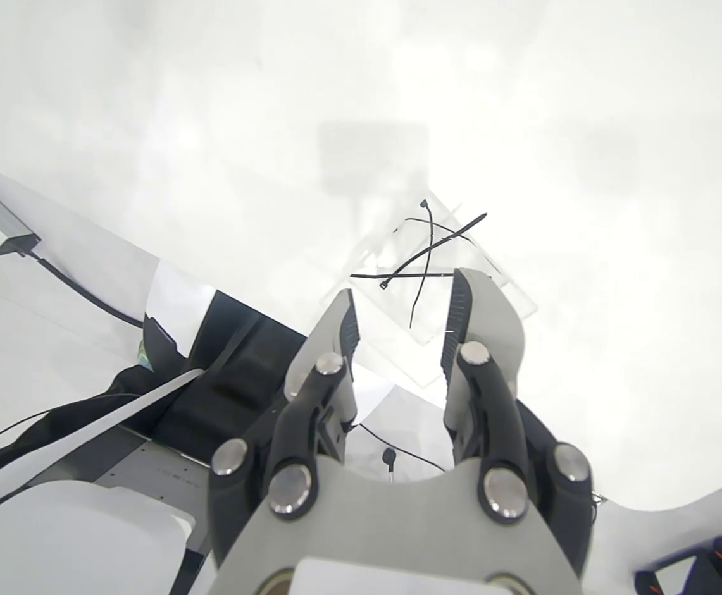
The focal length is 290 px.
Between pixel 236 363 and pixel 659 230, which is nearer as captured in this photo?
pixel 659 230

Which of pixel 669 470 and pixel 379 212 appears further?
pixel 669 470

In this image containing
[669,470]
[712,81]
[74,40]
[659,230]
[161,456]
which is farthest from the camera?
[161,456]

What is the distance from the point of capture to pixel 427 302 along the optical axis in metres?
0.206

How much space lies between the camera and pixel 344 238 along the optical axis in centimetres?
19.9

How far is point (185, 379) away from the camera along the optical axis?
62.1 centimetres

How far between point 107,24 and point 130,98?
36mm

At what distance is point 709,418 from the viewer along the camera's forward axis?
7.72 inches

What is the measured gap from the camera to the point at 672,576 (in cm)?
120.2

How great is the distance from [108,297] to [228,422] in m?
0.938

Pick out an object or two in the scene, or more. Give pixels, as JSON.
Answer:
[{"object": "clear sheet", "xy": [384, 323]}]

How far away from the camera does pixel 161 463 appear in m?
0.564

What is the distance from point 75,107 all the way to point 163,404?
54.5 centimetres

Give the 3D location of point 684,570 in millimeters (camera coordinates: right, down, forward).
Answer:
(1562, 1325, 1165)

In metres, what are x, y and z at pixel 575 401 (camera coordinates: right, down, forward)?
(0.182, 0.088, 0.216)

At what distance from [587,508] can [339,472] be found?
0.054 meters

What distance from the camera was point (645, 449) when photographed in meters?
0.222

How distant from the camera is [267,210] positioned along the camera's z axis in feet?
0.661
